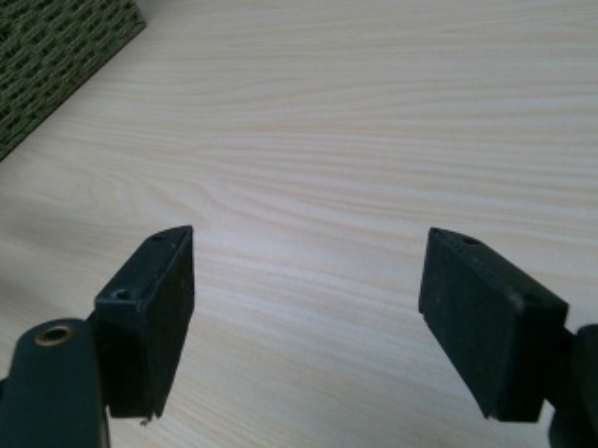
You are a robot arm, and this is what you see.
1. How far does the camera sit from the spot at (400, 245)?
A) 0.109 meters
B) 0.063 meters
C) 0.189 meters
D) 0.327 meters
C) 0.189 meters
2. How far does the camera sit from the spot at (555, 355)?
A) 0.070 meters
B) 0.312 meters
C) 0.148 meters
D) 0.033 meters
A) 0.070 meters
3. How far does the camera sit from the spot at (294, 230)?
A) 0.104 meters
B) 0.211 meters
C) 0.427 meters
B) 0.211 meters
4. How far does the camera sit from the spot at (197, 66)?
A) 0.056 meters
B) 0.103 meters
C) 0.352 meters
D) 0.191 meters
C) 0.352 meters
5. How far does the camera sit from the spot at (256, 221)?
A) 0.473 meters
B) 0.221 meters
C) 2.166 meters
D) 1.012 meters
B) 0.221 meters
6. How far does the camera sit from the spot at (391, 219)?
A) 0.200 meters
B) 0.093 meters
A) 0.200 meters
